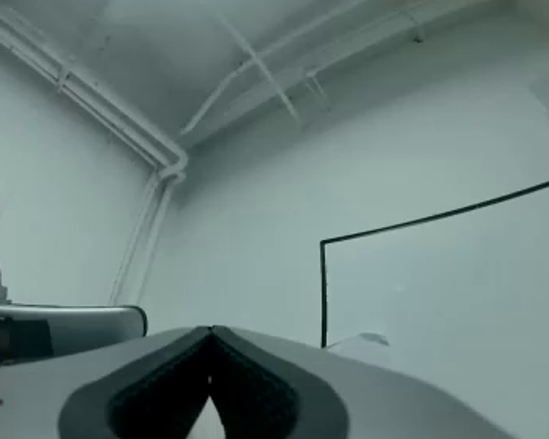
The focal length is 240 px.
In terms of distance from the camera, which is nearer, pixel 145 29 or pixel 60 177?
pixel 60 177

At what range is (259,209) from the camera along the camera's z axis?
6.307ft

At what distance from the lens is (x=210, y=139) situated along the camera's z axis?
287.4 cm

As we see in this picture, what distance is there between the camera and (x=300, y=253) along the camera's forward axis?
60.80 inches

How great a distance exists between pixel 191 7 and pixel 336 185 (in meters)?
1.99

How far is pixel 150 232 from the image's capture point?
2071 mm

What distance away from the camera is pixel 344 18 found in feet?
5.69

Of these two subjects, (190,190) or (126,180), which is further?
(190,190)

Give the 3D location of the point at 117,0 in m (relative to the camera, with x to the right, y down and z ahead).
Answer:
(-1.297, -2.056, 1.371)

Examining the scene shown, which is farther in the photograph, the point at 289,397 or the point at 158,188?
the point at 158,188

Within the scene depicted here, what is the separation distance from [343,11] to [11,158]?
286.5cm

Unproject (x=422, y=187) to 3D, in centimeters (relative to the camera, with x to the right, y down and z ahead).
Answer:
(85.4, -17.5, 133.5)

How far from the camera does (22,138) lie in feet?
3.72

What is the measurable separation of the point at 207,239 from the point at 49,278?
52.85 inches

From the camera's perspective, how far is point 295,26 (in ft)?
6.07

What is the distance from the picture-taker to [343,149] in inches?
69.79

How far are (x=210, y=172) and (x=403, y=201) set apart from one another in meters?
1.97

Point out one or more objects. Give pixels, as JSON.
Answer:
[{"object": "whiteboard", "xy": [474, 313]}]
